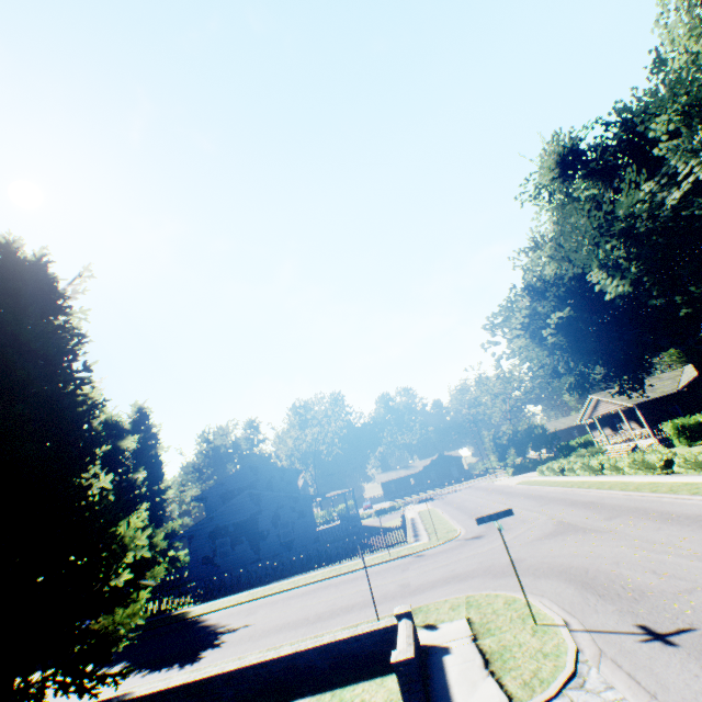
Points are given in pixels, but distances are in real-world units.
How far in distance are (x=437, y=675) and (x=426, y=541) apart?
1553 cm

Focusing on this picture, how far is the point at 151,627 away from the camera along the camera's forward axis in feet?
67.1

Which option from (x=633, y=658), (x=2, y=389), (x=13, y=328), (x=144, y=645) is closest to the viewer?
(x=633, y=658)

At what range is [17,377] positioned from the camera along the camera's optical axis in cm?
1168

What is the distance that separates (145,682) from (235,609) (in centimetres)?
797

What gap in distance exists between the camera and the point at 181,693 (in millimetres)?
9086

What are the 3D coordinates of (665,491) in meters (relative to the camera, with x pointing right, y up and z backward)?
(15.01, -6.73, -16.77)

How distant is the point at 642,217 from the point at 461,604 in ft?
62.1

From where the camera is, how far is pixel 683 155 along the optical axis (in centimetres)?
1578

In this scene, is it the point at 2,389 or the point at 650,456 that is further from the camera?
the point at 650,456

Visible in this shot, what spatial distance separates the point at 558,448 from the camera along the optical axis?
51.9 meters

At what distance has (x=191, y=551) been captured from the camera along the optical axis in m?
27.9

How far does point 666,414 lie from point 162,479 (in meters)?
63.9

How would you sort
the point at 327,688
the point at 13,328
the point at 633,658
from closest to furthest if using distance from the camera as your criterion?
the point at 633,658 < the point at 327,688 < the point at 13,328

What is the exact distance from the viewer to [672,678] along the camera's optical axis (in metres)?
5.61

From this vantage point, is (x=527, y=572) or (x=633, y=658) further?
(x=527, y=572)

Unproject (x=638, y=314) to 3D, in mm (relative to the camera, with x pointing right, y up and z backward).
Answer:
(16996, 2169, -20719)

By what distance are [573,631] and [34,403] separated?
16429mm

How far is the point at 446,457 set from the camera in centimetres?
7944

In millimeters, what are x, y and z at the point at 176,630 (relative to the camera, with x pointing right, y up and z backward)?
(-9252, -14763, -18562)

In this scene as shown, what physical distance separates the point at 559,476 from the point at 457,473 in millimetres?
46691

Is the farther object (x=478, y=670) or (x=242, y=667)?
(x=242, y=667)

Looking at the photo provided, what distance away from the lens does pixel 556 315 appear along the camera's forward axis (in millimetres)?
21391
